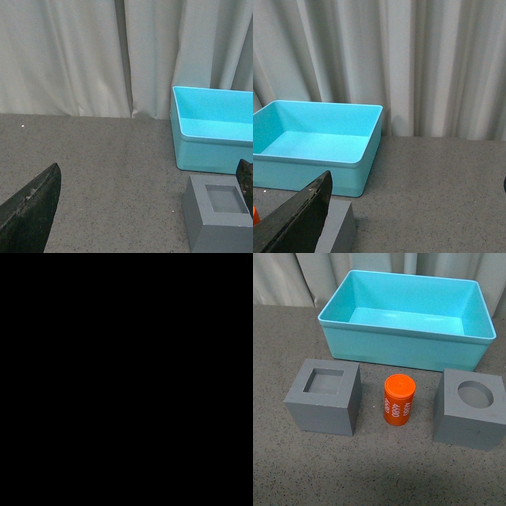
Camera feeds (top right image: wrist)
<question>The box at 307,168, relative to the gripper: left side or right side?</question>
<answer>Left, no doubt.</answer>
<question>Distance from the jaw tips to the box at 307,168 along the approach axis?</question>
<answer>Close to 22.1 cm.</answer>
